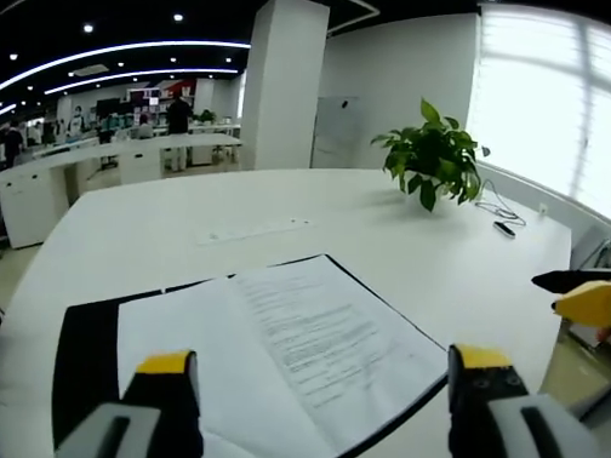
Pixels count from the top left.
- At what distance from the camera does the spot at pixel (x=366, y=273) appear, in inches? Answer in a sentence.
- Measured from the camera, the spot at pixel (x=366, y=273) is 17.5 inches away.
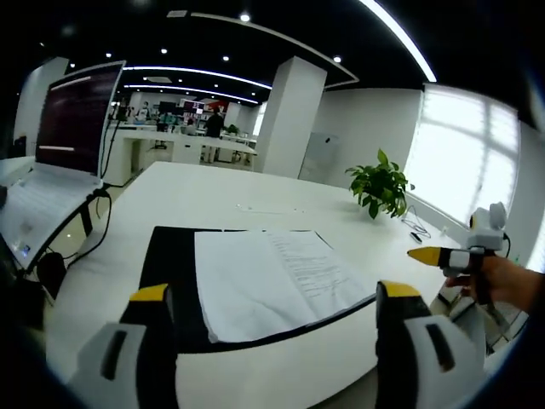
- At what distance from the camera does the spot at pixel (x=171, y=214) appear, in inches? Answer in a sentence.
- Measured from the camera, the spot at pixel (x=171, y=214) is 18.2 inches away.
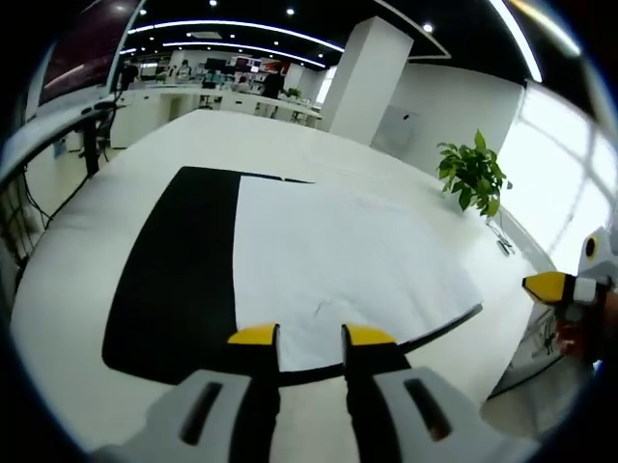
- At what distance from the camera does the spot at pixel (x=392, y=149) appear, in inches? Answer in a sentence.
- Measured from the camera, the spot at pixel (x=392, y=149) is 124.9 inches away.
